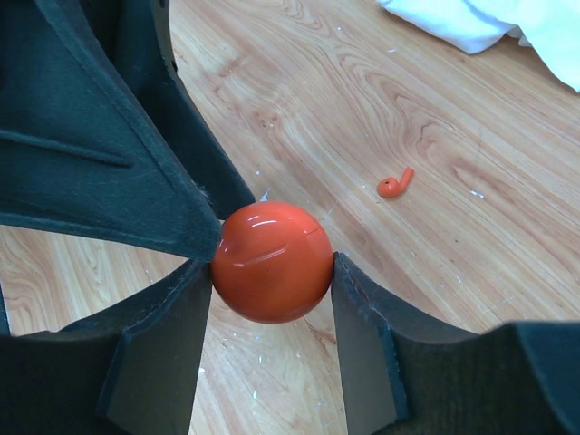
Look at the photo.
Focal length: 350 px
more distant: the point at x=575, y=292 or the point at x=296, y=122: point at x=296, y=122
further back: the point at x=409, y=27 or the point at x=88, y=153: point at x=409, y=27
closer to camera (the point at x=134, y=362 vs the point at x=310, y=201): point at x=134, y=362
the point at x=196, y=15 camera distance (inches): 16.6
